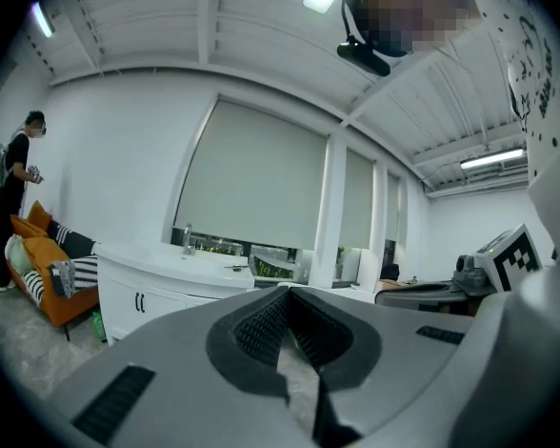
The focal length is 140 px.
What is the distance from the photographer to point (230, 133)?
2.611 feet

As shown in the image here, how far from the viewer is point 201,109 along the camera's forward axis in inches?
23.84

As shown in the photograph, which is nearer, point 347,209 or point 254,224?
point 254,224

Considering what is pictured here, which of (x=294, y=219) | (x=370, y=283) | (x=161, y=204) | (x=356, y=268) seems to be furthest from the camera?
(x=356, y=268)

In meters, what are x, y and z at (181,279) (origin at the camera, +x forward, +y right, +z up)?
(0.515, -0.405, -0.232)

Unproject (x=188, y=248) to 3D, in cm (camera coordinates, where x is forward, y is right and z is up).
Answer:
(75.0, -52.5, -14.3)

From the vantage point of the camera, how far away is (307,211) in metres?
1.040

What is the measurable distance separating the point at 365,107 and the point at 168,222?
1918 mm

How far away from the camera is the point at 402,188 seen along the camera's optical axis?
5.454 feet

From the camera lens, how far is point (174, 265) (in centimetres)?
55.8

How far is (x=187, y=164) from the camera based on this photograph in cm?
71.2

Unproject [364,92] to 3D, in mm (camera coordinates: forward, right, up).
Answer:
(1000, 848, 1331)

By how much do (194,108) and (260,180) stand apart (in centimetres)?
57.6

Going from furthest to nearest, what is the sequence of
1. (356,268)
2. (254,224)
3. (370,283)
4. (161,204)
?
(356,268) → (370,283) → (254,224) → (161,204)

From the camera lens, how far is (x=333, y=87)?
1.014 metres

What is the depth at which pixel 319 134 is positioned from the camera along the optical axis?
107.2 cm

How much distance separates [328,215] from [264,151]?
2.239ft

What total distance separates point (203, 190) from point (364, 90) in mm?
1728

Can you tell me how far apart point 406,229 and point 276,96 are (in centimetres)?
220.5

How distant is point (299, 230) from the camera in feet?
3.345

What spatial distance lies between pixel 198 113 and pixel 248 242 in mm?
800

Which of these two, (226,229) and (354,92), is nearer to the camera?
(226,229)

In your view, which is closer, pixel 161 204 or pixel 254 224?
pixel 161 204
